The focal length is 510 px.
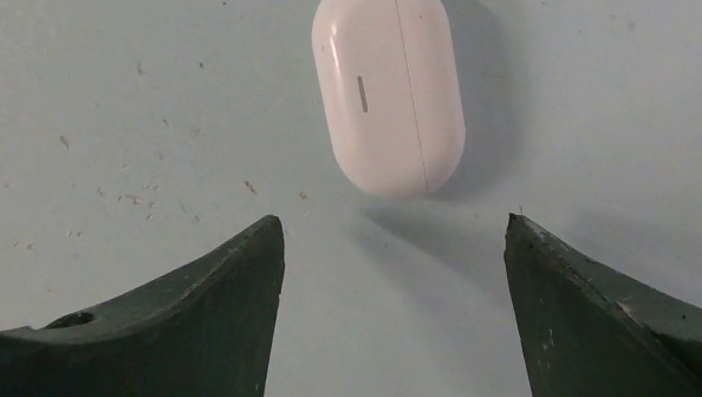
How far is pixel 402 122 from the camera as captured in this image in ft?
0.469

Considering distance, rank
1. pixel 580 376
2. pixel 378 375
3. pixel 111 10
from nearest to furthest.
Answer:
pixel 580 376, pixel 111 10, pixel 378 375

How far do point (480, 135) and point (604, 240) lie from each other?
5.7 cm

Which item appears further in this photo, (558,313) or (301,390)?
(301,390)

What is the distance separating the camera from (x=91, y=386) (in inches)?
2.33

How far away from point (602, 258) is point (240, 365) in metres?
0.124

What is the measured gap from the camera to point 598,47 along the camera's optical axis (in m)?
0.151

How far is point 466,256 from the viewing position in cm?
17.3

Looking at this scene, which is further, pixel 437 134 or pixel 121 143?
pixel 121 143

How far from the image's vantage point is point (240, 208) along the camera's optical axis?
175 millimetres

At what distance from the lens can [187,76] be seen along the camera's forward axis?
0.164 m

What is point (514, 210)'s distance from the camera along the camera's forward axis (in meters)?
0.167

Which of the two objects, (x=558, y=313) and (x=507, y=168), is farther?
(x=507, y=168)

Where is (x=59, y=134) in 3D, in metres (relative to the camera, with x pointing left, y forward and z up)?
(0.095, 0.173, 0.021)

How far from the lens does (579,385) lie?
0.087 m

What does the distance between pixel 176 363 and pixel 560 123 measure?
13.2 cm

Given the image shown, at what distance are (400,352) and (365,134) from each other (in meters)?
0.084

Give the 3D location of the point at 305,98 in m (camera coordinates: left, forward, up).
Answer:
(0.014, 0.163, 0.032)

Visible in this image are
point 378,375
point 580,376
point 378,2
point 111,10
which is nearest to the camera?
point 580,376

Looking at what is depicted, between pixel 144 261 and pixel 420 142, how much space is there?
0.344 ft

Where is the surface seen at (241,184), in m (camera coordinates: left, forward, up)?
(0.036, 0.172, 0.005)

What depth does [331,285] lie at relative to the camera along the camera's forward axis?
0.179 meters

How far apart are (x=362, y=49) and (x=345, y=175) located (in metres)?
0.045
